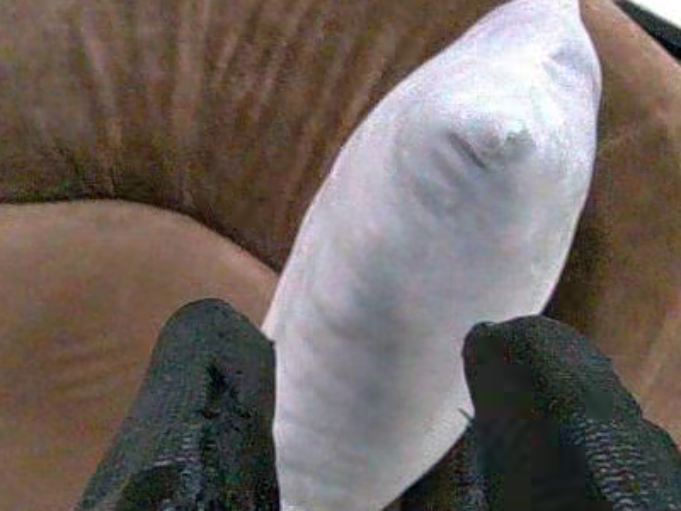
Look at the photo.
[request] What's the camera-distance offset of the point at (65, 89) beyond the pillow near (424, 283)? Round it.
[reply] 37cm
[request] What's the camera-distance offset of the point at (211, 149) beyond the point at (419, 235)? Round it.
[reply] 43cm
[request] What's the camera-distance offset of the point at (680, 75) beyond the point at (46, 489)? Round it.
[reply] 8cm
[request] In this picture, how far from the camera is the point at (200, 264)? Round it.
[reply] 74cm
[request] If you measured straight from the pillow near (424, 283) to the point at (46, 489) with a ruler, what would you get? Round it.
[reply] 35cm
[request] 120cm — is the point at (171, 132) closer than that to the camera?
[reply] yep
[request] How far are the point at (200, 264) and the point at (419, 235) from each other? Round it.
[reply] 46cm
